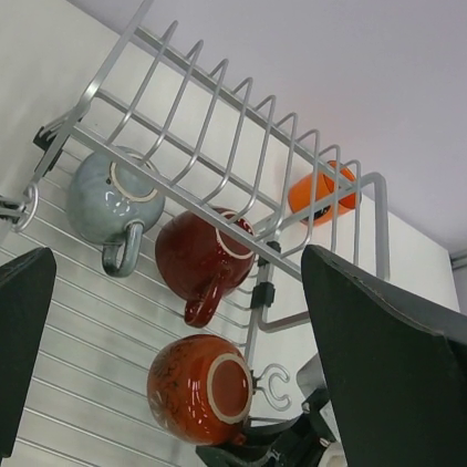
Where's the red-orange mug at pixel (198,386) relative to the claw, left or right? Answer in JSON.
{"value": "right"}
How far from the camera would you say the grey-blue mug at pixel (115,206) is in centimetres? Answer in JSON.
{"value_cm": 40.3}
what sideways move puts the gripper in line with the dark red mug at pixel (204,262) in centimetres? Answer in JSON. Count left as positive.
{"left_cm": -2.9}
